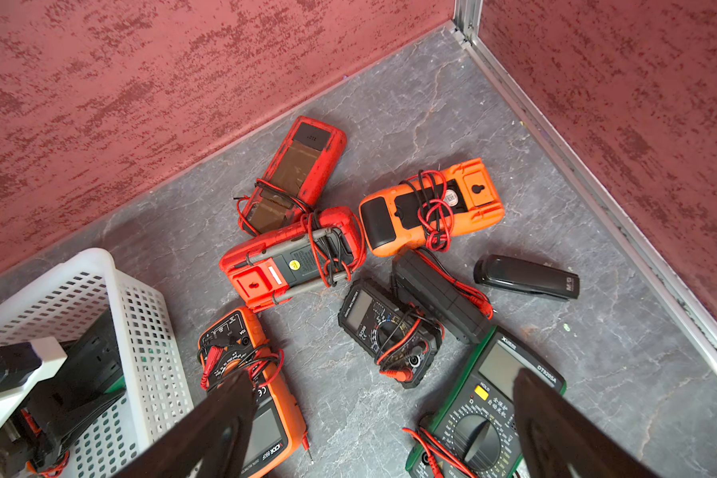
### which way does the orange meter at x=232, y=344 need to move to get to the green multimeter? left or right?
right

### Would moving right or moving left take the gripper toward the black stapler?
right

### To get the green multimeter to the orange meter, which way does it have to go in the frame: down or up?
up

### Should the green multimeter go down or up in the frame in order to reach the black stapler?
up

